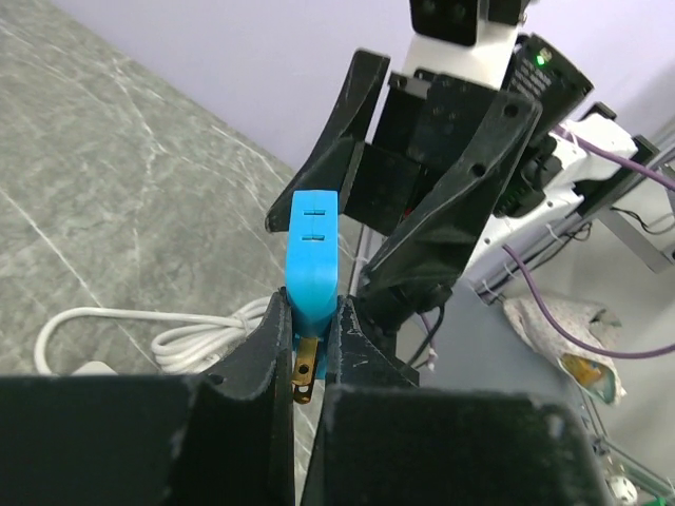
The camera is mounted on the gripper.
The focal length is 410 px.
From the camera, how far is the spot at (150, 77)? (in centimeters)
67.9 cm from the camera.
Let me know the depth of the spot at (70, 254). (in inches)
Around 15.0 in.
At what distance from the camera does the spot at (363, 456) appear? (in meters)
0.030 m, roughly.
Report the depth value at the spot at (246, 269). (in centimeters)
It's about 50.3 cm away.
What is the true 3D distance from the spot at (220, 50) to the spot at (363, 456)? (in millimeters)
I'd say 765 mm.
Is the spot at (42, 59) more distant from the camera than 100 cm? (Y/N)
N
